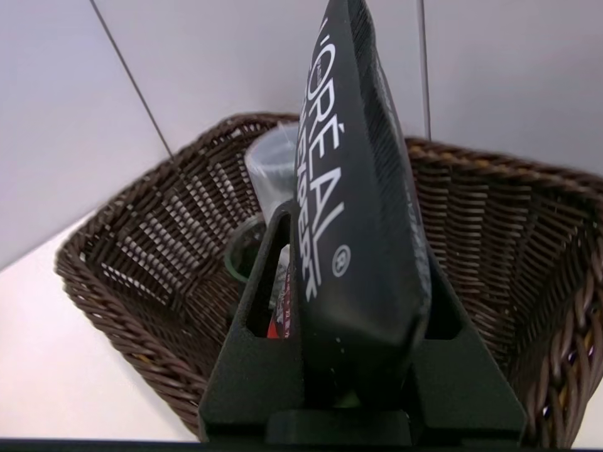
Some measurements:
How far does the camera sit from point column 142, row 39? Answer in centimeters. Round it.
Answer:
43 centimeters.
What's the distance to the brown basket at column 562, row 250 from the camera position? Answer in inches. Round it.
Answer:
8 inches.
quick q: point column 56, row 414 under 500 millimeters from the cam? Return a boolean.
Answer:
True
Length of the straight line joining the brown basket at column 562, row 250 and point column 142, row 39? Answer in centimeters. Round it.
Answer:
43 centimeters.
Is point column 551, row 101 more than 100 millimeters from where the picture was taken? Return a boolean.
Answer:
True
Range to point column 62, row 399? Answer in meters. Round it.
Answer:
0.31 meters.
